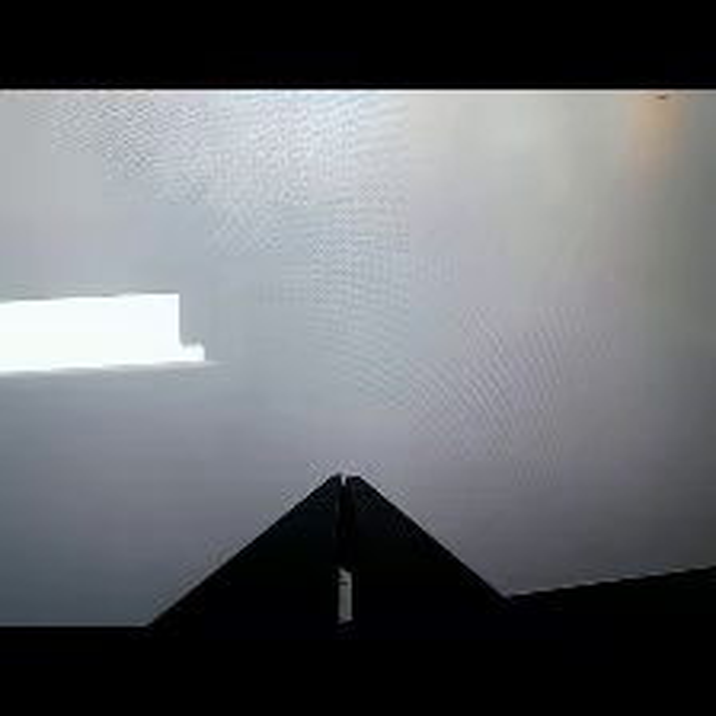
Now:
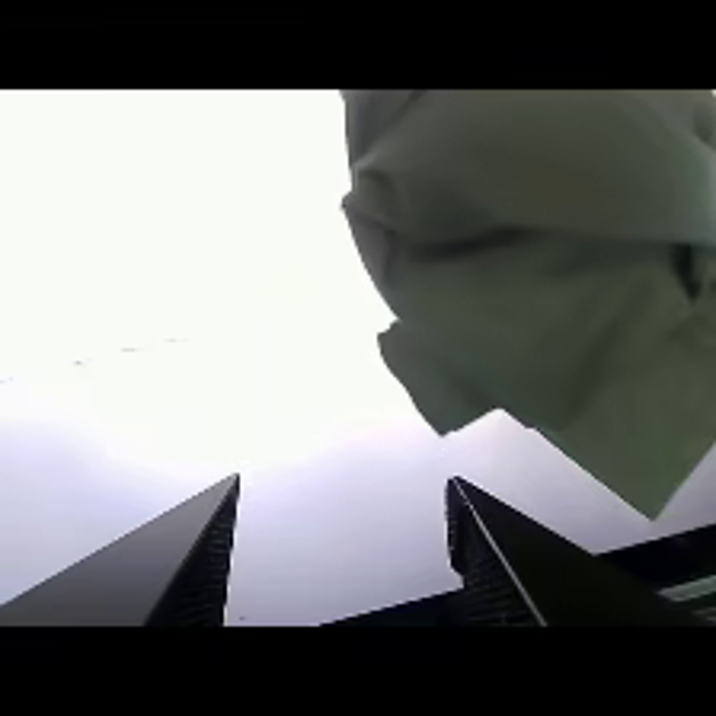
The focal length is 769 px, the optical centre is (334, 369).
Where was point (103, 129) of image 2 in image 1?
out of view
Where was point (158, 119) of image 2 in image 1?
out of view
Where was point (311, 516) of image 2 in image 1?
[445, 463]
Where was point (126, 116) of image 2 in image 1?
out of view
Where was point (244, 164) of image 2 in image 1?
out of view
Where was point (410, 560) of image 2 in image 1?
[562, 541]
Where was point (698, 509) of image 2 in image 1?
out of view
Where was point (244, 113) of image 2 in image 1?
out of view
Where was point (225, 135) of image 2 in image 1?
out of view
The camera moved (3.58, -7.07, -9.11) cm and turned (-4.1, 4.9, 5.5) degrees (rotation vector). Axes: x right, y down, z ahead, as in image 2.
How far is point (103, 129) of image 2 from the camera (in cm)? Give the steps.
Same point in image 1: out of view, so can't triangulate
Depth by eye ≈ 35.2 cm
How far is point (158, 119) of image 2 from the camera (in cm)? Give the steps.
Same point in image 1: out of view, so can't triangulate
Depth by eye ≈ 35.5 cm
